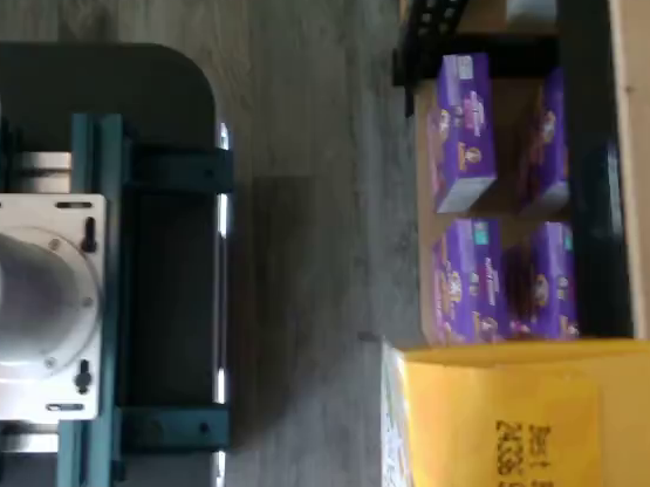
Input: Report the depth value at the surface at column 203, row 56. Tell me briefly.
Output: Measured from the camera, the surface at column 203, row 56 is 108.2 cm away.
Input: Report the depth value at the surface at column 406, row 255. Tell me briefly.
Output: Measured from the camera, the surface at column 406, row 255 is 102.7 cm away.
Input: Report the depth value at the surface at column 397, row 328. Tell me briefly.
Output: Measured from the camera, the surface at column 397, row 328 is 100.8 cm away.
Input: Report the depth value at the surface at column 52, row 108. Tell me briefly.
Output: Measured from the camera, the surface at column 52, row 108 is 70.2 cm away.
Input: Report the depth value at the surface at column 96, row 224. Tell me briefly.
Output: Measured from the camera, the surface at column 96, row 224 is 61.3 cm away.
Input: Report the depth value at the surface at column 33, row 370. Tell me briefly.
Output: Measured from the camera, the surface at column 33, row 370 is 59.4 cm away.
